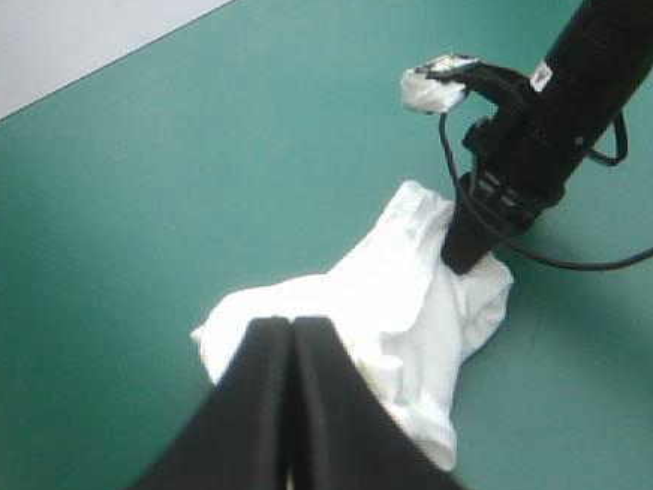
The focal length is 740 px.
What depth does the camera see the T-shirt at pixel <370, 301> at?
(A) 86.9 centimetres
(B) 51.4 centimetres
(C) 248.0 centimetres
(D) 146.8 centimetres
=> (B)
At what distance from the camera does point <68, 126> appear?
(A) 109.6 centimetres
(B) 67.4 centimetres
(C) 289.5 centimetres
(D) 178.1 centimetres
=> (B)
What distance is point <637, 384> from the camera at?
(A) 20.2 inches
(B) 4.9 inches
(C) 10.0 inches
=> (A)
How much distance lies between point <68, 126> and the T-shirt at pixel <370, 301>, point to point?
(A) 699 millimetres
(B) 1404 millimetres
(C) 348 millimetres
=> (C)
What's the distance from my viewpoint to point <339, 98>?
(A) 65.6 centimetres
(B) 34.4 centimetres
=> (A)
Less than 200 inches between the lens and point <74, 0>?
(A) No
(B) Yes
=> (B)
